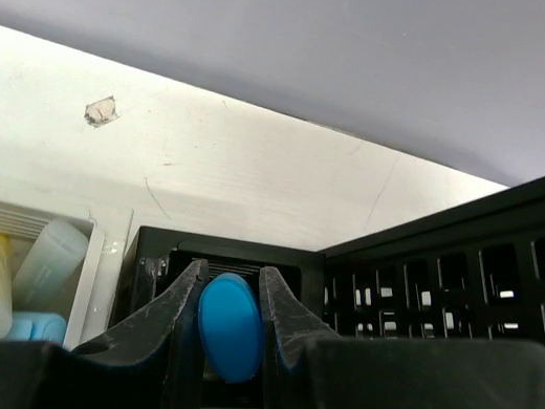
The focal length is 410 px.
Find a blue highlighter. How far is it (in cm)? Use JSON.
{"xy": [230, 319], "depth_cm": 11.5}
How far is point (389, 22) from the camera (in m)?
0.303
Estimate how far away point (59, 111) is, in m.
0.333
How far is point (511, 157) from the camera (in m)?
0.459
